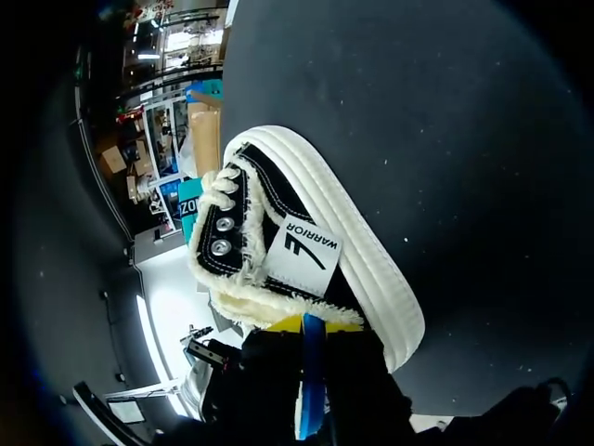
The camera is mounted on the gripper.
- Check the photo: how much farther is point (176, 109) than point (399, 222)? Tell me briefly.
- 159.1 cm farther.
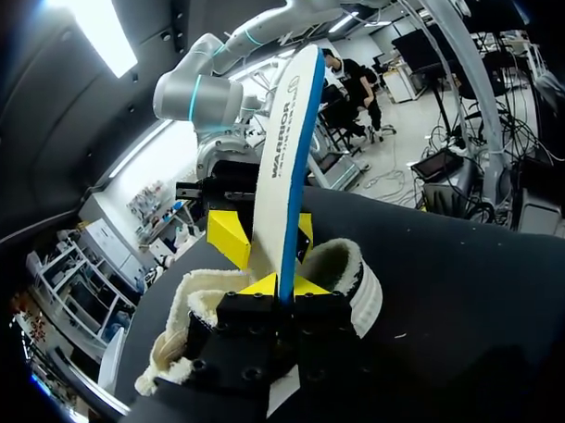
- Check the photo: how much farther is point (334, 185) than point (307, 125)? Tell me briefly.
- 159.2 cm farther.
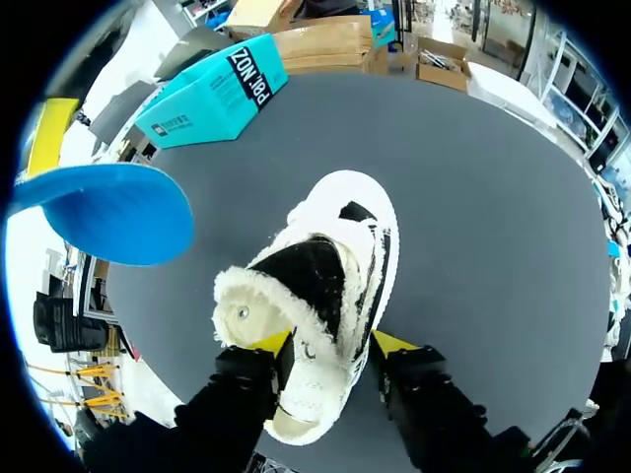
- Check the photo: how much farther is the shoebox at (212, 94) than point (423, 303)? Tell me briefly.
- 2.9 cm farther.
